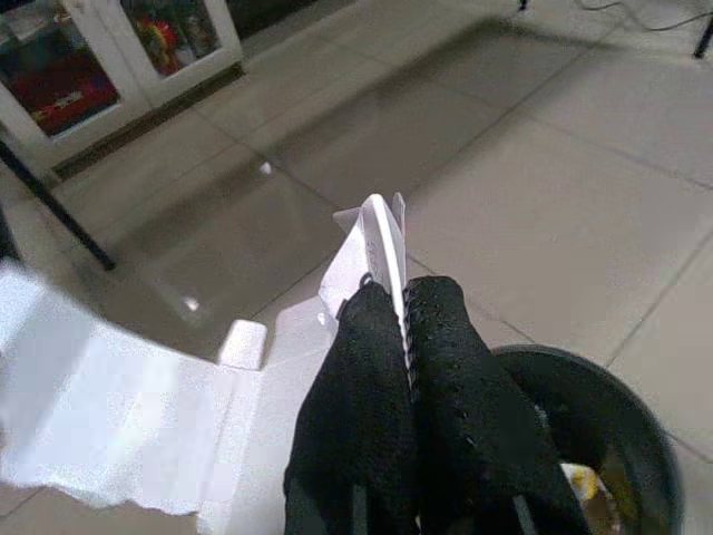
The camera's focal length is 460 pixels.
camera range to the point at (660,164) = 1011 millimetres
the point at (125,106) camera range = 1288 millimetres
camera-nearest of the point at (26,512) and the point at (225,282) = The point at (26,512)
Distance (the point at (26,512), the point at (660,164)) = 1386 millimetres
